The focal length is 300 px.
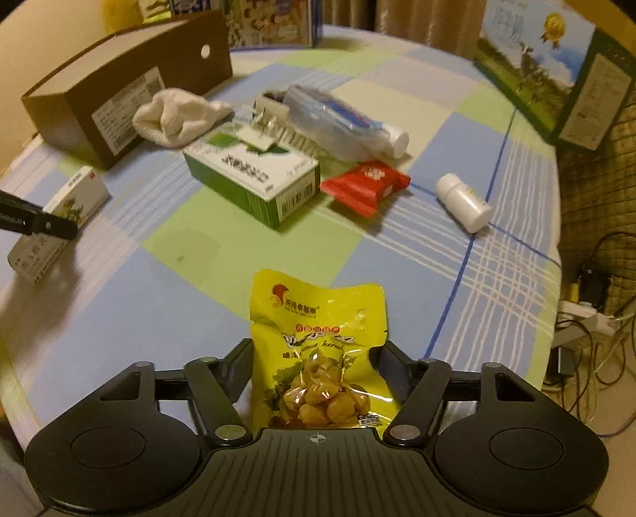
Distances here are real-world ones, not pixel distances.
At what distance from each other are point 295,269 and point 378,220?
7.5cm

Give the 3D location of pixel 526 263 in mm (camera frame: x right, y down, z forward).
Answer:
(171, -10, 202)

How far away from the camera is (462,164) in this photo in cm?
25.9

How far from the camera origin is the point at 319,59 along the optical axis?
0.394m

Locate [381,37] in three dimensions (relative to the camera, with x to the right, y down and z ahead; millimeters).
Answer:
(134, -505, 476)

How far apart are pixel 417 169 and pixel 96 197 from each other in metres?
0.317

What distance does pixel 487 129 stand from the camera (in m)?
0.298

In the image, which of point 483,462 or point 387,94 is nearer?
point 483,462

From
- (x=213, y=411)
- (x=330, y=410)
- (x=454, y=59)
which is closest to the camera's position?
(x=213, y=411)

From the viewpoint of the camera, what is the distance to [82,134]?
219 mm

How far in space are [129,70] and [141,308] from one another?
266mm

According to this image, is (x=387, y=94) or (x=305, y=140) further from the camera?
(x=387, y=94)

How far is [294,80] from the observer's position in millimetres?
351

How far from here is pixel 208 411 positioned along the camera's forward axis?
2.53 inches

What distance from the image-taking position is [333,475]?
4.5cm

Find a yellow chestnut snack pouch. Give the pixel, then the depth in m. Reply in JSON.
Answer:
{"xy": [318, 338], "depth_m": 0.143}

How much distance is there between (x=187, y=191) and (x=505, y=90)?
1.632 feet

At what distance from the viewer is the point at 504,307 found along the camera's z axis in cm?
18.3
